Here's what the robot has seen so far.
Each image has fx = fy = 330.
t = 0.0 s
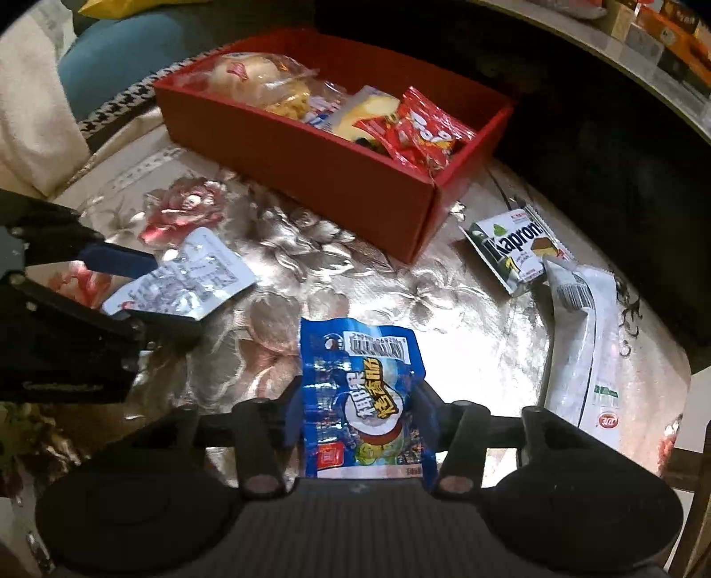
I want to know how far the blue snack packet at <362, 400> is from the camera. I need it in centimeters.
13.5 cm
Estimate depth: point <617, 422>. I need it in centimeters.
15.7 cm
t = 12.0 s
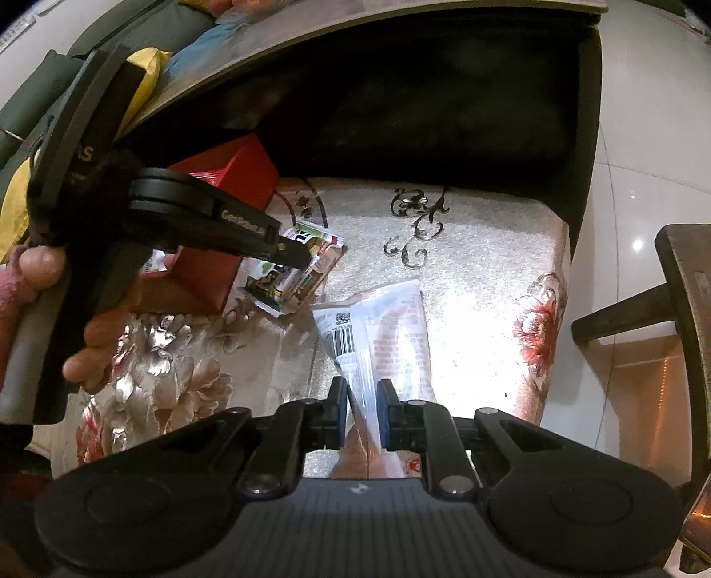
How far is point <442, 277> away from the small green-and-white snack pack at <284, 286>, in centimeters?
12.2 cm
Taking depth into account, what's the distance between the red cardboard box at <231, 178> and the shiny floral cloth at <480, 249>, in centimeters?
23.7 cm
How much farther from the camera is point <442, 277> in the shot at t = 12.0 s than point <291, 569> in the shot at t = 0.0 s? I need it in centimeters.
18.6 cm
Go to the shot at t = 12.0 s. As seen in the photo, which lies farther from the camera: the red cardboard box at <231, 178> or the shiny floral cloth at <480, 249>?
the red cardboard box
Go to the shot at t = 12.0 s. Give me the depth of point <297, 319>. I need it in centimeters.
25.0 cm
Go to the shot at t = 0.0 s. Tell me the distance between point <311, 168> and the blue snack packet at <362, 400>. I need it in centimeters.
14.6 cm
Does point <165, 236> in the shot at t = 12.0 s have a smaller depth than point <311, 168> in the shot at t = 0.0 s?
yes
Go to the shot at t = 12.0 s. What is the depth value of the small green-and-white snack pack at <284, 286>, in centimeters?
25.7 cm
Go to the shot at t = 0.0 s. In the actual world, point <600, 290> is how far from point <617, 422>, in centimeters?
9.1 cm
